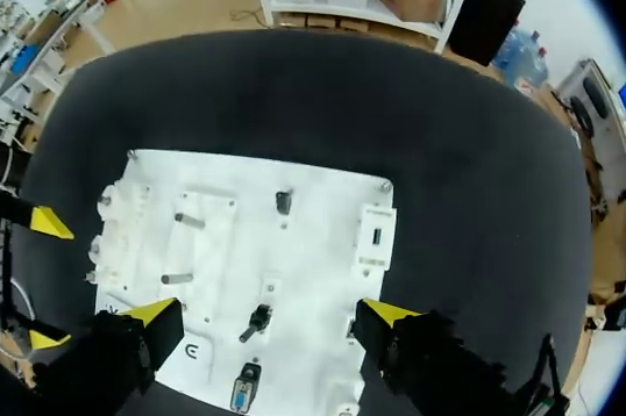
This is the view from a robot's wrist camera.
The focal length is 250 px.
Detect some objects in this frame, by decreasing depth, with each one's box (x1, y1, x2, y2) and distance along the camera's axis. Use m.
- cardboard box: [307, 14, 336, 29]; 1.120 m
- cardboard box: [339, 17, 369, 33]; 1.046 m
- white rectangular socket: [354, 205, 397, 271]; 0.181 m
- metal peg: [175, 213, 206, 229]; 0.177 m

